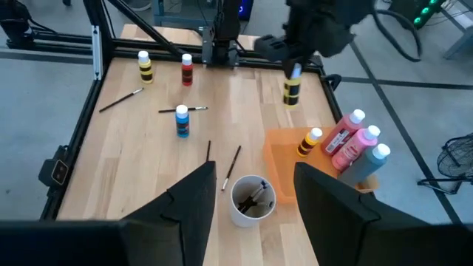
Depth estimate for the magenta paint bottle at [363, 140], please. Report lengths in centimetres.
55.2 cm
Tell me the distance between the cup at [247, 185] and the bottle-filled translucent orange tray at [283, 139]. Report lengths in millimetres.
226 mm
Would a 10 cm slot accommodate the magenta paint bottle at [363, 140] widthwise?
yes
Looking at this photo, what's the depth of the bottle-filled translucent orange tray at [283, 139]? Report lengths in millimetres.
664 mm
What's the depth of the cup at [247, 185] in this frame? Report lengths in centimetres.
48.6 cm
